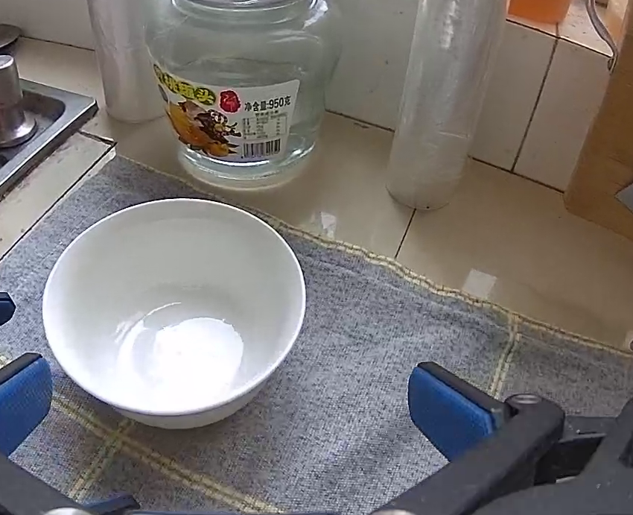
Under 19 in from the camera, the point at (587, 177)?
yes
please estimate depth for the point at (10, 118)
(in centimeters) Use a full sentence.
Relative to the camera, the point at (10, 118) sits at a depth of 35.6 cm.
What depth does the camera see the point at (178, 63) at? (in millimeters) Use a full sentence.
The point at (178, 63) lies at roughly 280 mm from the camera.
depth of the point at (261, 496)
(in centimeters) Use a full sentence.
The distance between the lens and the point at (261, 496) is 21.5 cm.
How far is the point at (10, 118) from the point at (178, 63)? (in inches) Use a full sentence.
A straight line from the point at (10, 118) to the point at (178, 63) would be 6.7 in long.
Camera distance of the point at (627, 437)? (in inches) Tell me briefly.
The point at (627, 437) sits 2.9 in from the camera.
